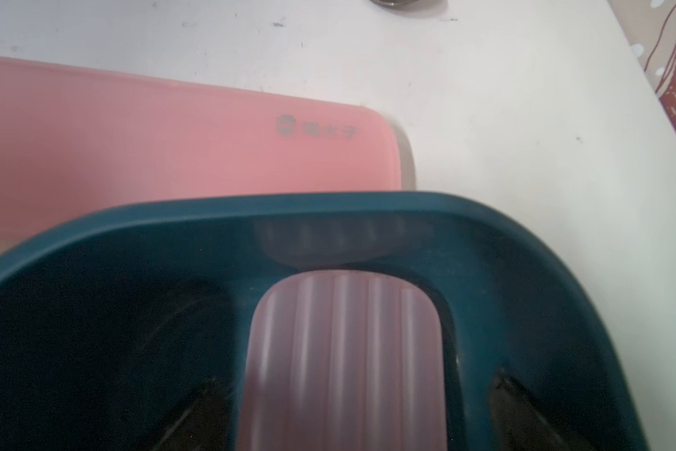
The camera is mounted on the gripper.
**Question:** Give the sideways, vertical and forward/back distances from the fingertips to the ribbed pink pencil case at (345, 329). Reply in plain English.
**Answer:** For the tool tip to get to the ribbed pink pencil case, move it 0.5 cm to the left, 1.0 cm up and 1.6 cm forward.

